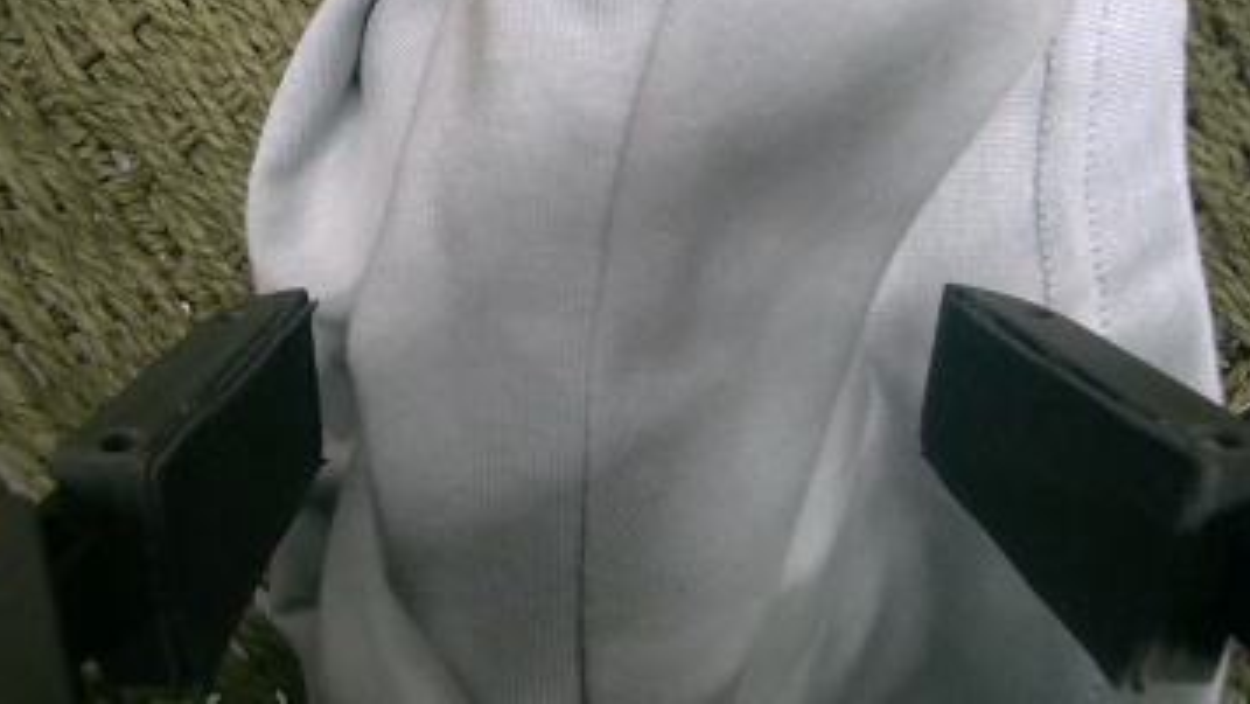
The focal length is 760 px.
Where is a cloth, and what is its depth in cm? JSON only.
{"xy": [677, 127], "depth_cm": 6.9}
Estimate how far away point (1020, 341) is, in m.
0.08
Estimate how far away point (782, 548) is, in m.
0.08
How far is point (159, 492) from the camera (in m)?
0.06
